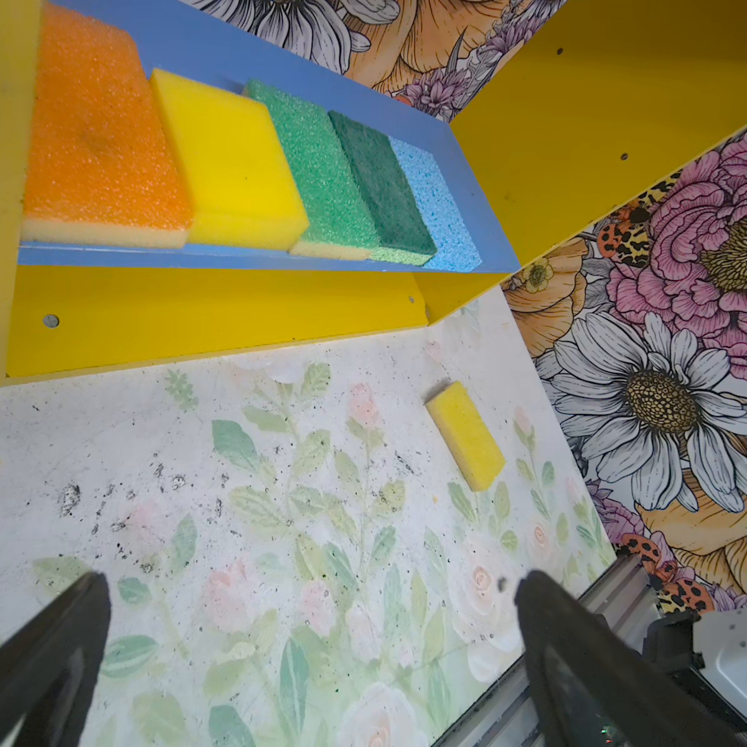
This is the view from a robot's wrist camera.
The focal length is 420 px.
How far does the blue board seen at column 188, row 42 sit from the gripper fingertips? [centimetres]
32.4
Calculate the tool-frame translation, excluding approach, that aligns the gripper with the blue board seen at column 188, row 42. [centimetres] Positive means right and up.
-8.2, 13.9
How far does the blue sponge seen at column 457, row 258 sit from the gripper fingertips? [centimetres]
32.6
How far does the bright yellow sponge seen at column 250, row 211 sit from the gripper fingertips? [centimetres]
17.7
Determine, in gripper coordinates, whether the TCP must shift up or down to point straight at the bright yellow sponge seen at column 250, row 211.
up
